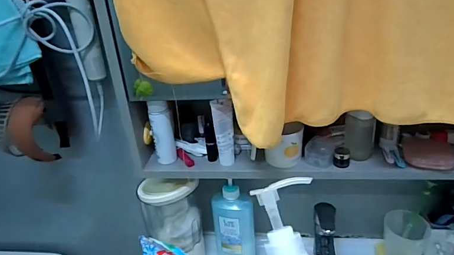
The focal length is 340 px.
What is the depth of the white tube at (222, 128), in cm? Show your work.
Endpoints: (219, 99), (230, 165)
Physical span: about 12.3 cm
Span in the image = sqrt((230 - 219)^2 + (165 - 99)^2) = 67 px
Distance from the camera = focal length * physical span / span in the image = 340 * 12.3 / 67 = 62.4 cm
